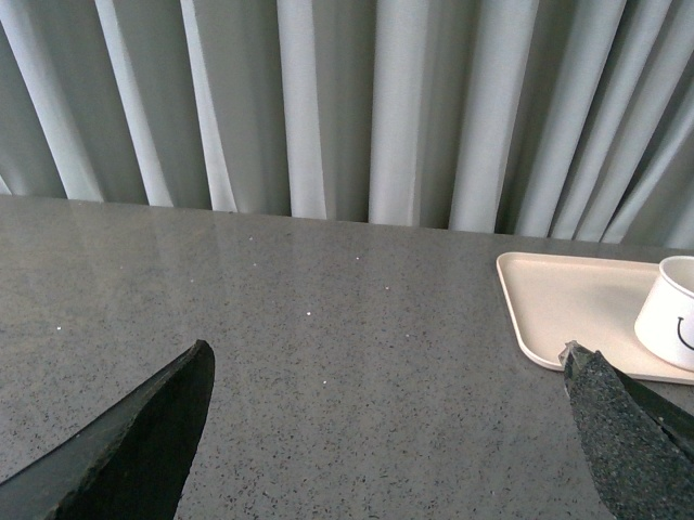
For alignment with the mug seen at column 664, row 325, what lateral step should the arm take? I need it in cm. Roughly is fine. Roughly 29 cm right for the mug seen at column 664, row 325.
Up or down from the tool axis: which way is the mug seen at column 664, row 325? For pointing at the mug seen at column 664, row 325, the required vertical shift in the tool frame is down.
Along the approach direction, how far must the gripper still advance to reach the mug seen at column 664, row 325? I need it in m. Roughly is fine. It's 0.25 m.
